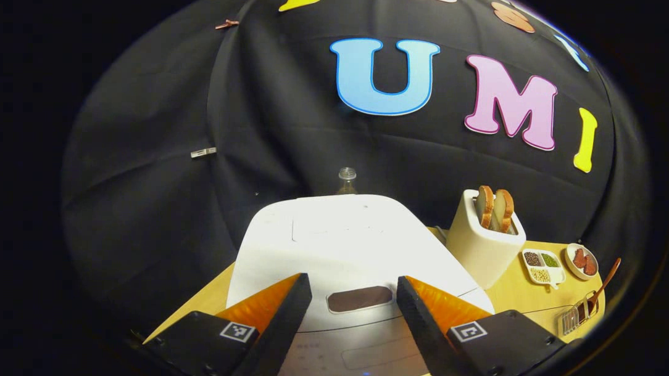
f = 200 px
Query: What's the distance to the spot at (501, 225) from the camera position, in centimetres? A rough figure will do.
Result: 27 cm
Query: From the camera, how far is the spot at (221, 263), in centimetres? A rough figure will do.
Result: 75 cm
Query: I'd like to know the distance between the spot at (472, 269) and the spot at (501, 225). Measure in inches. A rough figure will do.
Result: 4 in
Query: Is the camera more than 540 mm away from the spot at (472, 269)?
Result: no
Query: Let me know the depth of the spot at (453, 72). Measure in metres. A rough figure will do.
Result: 0.38 m
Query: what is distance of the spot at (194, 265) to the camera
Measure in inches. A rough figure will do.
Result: 24 in
